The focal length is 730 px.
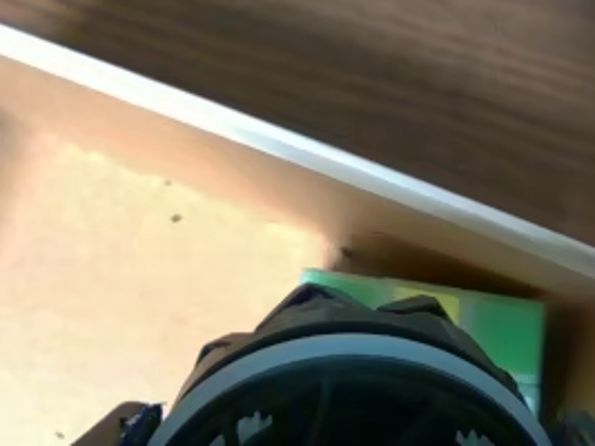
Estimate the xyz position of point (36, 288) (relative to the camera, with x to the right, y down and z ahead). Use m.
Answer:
(-0.078, 0.020, 0.225)

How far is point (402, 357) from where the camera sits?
0.081 metres

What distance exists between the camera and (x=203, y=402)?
0.265 feet

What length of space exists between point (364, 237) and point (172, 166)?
57 millimetres

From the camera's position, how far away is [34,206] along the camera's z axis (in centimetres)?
22.9

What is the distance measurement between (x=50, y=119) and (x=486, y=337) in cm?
12.9

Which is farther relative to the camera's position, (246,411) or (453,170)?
(453,170)

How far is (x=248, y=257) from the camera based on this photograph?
0.223m

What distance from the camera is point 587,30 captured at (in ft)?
0.758

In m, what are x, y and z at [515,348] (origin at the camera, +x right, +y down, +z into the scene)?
(0.048, 0.027, 0.155)

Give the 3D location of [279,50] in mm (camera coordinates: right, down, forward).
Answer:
(-5, -56, 234)

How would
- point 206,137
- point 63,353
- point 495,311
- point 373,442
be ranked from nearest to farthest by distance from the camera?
point 373,442
point 206,137
point 495,311
point 63,353

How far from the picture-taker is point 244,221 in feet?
0.736

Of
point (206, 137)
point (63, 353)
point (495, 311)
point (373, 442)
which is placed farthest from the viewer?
point (63, 353)

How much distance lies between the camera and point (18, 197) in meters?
0.229

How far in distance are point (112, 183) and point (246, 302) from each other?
0.056m

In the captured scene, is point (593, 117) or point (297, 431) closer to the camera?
point (297, 431)

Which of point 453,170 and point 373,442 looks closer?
point 373,442

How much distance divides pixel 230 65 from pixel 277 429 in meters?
0.171

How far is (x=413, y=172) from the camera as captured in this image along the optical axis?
0.742 feet

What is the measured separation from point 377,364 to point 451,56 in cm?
17.2

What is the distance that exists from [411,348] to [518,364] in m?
0.082

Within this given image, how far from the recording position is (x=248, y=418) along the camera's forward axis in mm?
81
